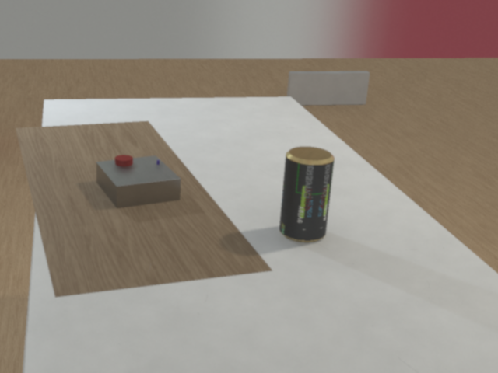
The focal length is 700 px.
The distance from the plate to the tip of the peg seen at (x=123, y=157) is 1.0 centimetres.
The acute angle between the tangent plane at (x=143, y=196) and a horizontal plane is 90 deg.
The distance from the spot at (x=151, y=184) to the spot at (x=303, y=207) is 24.7 centimetres.
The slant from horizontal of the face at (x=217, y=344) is 0 deg.
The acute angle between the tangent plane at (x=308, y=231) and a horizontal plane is 90 deg.
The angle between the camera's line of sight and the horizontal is 22 deg.
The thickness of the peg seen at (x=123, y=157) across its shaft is 2.9 centimetres.
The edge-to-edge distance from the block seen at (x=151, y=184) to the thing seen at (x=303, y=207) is 17.4 centimetres.
